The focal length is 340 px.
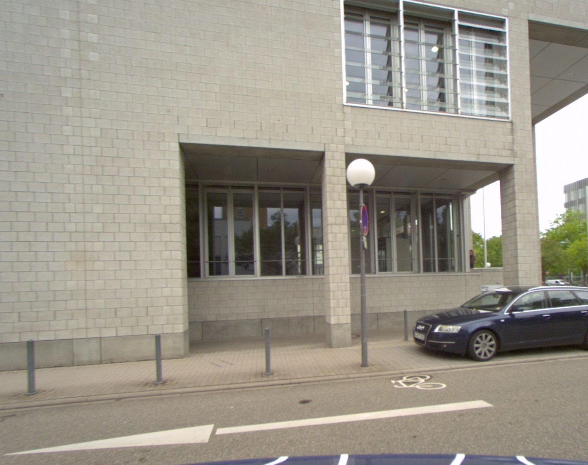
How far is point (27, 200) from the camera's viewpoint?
788 centimetres

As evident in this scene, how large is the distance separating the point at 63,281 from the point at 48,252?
0.66 m

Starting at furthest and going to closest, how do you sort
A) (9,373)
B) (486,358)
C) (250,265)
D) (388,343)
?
1. (250,265)
2. (388,343)
3. (9,373)
4. (486,358)

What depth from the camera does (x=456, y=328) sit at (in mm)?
6215

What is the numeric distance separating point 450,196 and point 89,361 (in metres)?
11.5

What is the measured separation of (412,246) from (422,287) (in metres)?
1.50

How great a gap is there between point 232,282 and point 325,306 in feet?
10.9

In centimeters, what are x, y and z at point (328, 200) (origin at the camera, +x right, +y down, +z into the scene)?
(90, -73, 845)

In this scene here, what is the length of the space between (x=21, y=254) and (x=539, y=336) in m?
10.5

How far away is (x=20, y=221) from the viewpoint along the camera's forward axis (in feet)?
25.6

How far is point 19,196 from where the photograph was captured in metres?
7.88

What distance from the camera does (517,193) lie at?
29.4ft

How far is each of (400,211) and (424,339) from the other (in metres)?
9.15

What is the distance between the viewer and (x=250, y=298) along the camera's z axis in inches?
412

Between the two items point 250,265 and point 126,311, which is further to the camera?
point 250,265

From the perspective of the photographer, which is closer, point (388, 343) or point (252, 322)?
point (388, 343)

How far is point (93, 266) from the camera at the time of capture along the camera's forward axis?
25.6 ft

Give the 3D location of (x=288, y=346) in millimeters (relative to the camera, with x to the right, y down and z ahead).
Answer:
(-106, 3090, 9069)

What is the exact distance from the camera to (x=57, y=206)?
7915mm

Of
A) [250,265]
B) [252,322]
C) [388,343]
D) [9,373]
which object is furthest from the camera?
[250,265]

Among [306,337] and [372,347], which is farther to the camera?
[306,337]

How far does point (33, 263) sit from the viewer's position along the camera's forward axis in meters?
7.71

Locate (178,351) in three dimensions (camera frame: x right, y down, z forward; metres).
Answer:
(-2.43, 2.60, 7.62)
